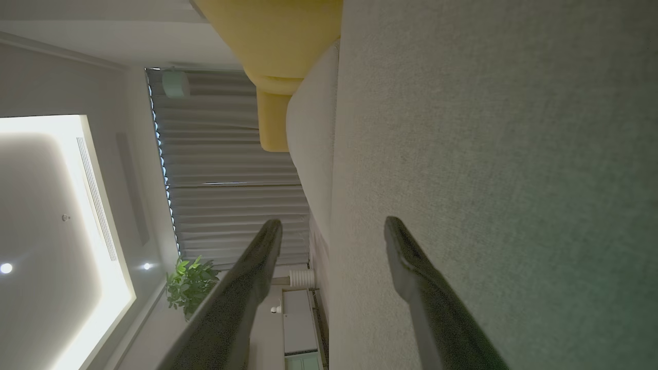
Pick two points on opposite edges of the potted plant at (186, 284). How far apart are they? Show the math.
Actual size ≈ 65.9 cm
Opposite edges: (170, 307), (202, 264)
Size in pixels = √((202 − 170)² + (307 − 264)²) = 54 px
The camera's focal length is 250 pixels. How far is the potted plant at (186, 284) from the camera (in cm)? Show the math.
Depth = focal length × actual size / size in pixels = 250 × 65.9 / 54 = 305.1 cm
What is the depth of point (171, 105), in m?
3.307
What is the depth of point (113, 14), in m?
1.395
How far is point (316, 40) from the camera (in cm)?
64.9
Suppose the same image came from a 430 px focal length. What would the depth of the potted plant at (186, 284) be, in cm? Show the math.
Depth = focal length × actual size / size in pixels = 430 × 65.9 / 54 = 524.8 cm
